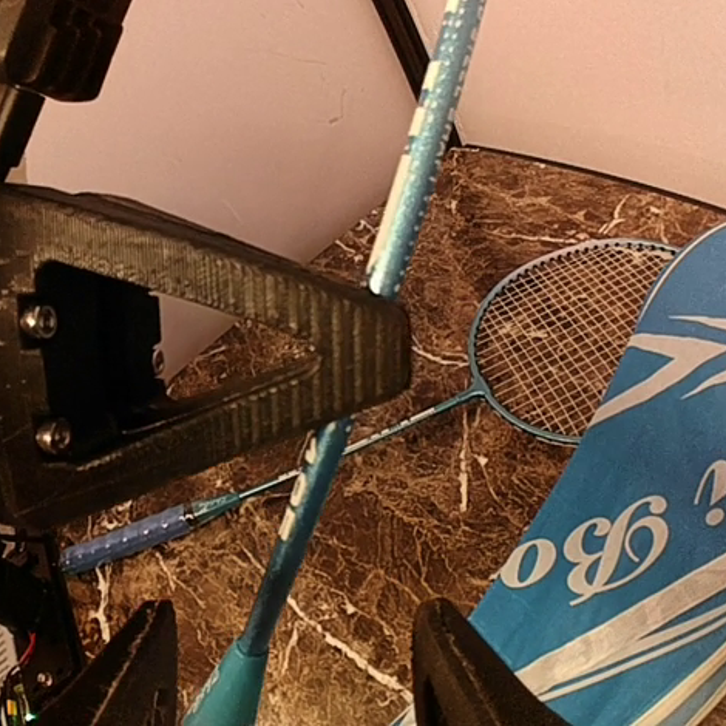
Prompt: Is the thin blue racket seen at (x=226, y=702) to the gripper's left or to its right?
Response: The thin blue racket seen at (x=226, y=702) lies to the gripper's left.

Prompt: Is the blue handle seen at (x=164, y=525) to the gripper's left or to its right?
Response: The blue handle seen at (x=164, y=525) lies to the gripper's left.

Prompt: Is the thin blue-handled racket seen at (x=552, y=325) to the gripper's left or to its right?
Response: The thin blue-handled racket seen at (x=552, y=325) lies to the gripper's right.

Prompt: Estimate depth: the thin blue-handled racket seen at (x=552, y=325). Give it in cm.
Response: The range from the camera to the thin blue-handled racket seen at (x=552, y=325) is 40.5cm.

Prompt: How far is the blue handle seen at (x=164, y=525) beyond where the jaws currently end, along the gripper axis in cm?
Response: To be level with the blue handle seen at (x=164, y=525), the gripper must still advance 26.3cm.

